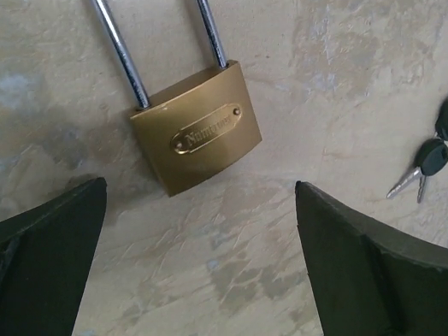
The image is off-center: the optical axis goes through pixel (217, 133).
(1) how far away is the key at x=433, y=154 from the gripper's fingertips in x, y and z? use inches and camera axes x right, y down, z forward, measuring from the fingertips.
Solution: (7.3, -0.3, 4.8)
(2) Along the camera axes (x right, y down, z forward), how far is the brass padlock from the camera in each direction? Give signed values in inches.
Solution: (-0.4, -0.1, 6.0)
